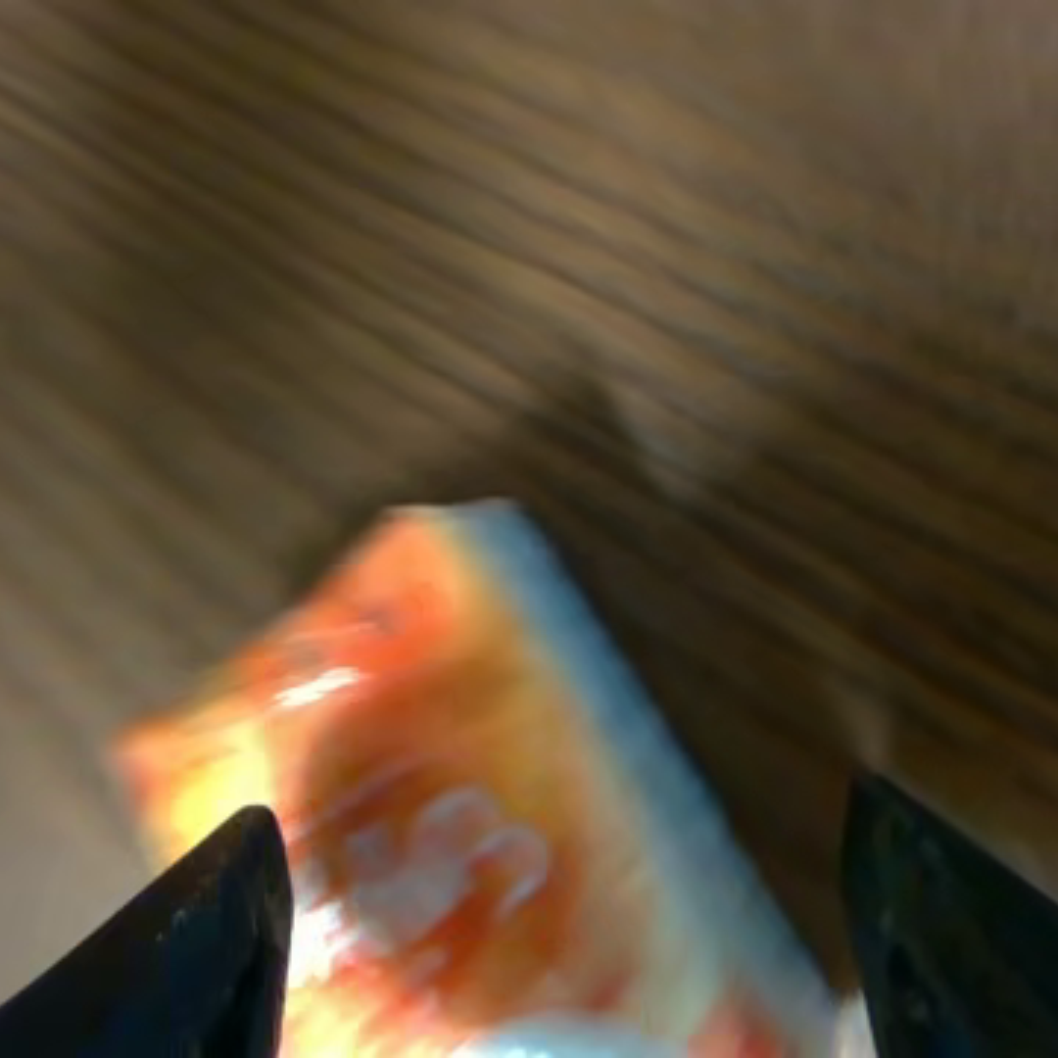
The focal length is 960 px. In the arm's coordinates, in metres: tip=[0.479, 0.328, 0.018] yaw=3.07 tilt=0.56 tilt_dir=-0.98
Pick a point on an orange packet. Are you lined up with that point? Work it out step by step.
Orange packet: pixel (433, 739)
Going straight down, the gripper lands at: (536, 875)
Gap right in the image ≈ -0.010 m
Gap up in the image ≈ 0.013 m
Image right, in the arm's axes = (cos(yaw), sin(yaw)) = (cos(3.07), sin(3.07)) = (-0.997, 0.072)
Image up, in the arm's axes = (-sin(yaw), cos(yaw)) = (-0.072, -0.997)
Move = gap right × image right + gap up × image up = -0.010 × (-0.997, 0.072) + 0.013 × (-0.072, -0.997) = (0.009, -0.014) m
New position = tip + move = (0.479, 0.328) + (0.009, -0.014) = (0.488, 0.314) m
Distance to move = √(0.009² + (-0.014)²) = 0.017 m
Lined up (within 0.02 m)? 0.017 < 0.02, so yes
